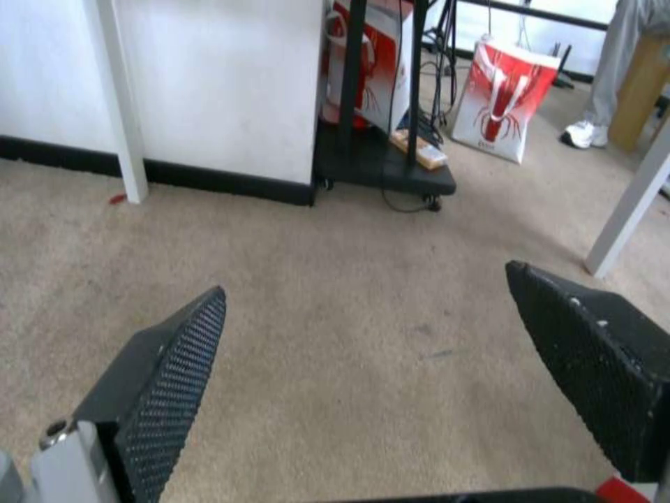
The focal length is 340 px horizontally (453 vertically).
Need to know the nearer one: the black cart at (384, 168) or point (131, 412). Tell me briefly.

Should be point (131, 412).

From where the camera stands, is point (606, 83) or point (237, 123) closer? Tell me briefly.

Point (237, 123) is closer to the camera.

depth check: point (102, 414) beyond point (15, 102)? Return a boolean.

false

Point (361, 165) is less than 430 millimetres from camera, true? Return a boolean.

false

